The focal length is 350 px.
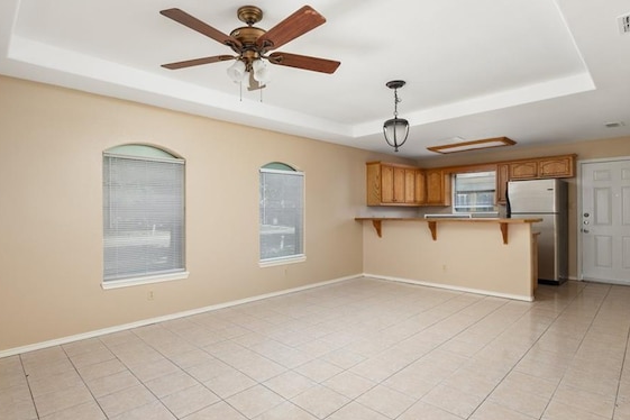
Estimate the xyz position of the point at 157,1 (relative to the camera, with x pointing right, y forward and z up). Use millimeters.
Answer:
(-1078, 2371, 1425)

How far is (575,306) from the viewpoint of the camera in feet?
15.1

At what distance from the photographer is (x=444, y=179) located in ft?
26.1

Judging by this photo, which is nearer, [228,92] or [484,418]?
[484,418]

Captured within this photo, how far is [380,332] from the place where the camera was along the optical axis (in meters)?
3.63

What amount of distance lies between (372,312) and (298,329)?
108 centimetres

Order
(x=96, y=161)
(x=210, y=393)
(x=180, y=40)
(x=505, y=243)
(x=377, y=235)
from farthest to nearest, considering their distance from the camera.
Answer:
1. (x=377, y=235)
2. (x=505, y=243)
3. (x=96, y=161)
4. (x=180, y=40)
5. (x=210, y=393)

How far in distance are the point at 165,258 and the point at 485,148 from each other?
19.9 ft

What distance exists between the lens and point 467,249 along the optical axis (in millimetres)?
5474

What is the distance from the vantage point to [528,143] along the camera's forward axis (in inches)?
253

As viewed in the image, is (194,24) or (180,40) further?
(180,40)

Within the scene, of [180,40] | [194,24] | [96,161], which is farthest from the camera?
[96,161]

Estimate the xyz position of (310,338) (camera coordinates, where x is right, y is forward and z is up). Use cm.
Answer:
(-5, 349, -129)

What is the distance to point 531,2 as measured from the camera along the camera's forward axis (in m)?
2.42

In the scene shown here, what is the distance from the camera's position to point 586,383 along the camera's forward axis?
2.54 meters

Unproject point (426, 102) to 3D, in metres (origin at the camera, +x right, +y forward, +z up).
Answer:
(1.46, 4.65, 1.41)

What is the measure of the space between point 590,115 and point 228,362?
5.24 metres

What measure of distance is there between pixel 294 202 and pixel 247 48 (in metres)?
3.38

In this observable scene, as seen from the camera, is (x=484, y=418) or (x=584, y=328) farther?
(x=584, y=328)

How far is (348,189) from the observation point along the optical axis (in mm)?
6559

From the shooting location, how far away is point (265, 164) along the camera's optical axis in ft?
17.1

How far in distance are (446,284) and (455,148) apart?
262 centimetres

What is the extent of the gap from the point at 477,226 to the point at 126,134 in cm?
495
